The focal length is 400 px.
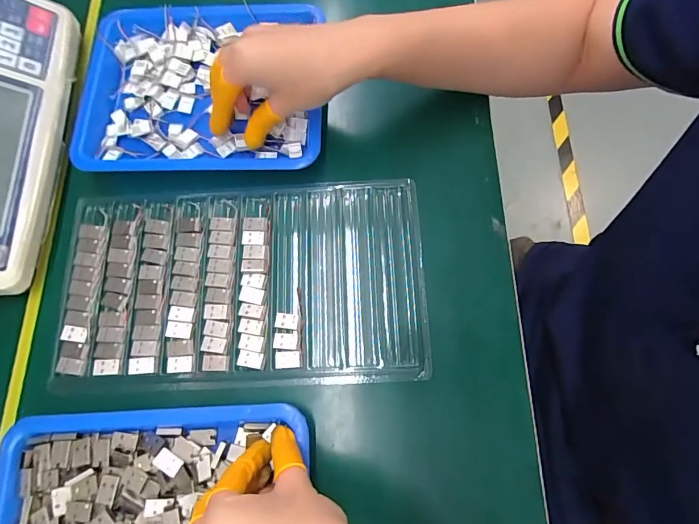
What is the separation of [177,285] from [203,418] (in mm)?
108

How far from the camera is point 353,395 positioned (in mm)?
306

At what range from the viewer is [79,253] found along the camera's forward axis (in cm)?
33.8

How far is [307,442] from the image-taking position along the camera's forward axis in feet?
0.890

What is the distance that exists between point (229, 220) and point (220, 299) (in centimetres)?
6.7

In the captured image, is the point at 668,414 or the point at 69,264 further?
the point at 69,264

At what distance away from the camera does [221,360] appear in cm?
30.9

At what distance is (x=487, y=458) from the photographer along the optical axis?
289 millimetres

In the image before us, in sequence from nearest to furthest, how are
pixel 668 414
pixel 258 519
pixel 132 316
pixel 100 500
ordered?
pixel 258 519
pixel 668 414
pixel 100 500
pixel 132 316

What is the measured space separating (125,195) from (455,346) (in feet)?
1.020

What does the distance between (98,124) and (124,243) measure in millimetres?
120

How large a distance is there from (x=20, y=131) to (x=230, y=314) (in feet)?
0.786

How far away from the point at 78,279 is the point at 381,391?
0.860ft

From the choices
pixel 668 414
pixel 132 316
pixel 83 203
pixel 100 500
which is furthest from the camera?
pixel 83 203

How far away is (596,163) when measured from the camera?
1.144 meters

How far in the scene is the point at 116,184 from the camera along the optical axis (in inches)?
14.36

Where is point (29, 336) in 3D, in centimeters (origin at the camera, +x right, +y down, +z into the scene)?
(-25.4, 5.9, 32.2)

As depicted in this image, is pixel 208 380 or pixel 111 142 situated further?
pixel 111 142

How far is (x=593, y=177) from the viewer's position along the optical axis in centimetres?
115.5

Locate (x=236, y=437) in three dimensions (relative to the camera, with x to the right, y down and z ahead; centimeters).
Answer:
(-8.2, 12.8, 29.4)

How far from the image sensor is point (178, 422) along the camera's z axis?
0.285 m

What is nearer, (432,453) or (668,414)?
(668,414)

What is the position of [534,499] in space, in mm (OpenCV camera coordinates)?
(126, 161, 275)
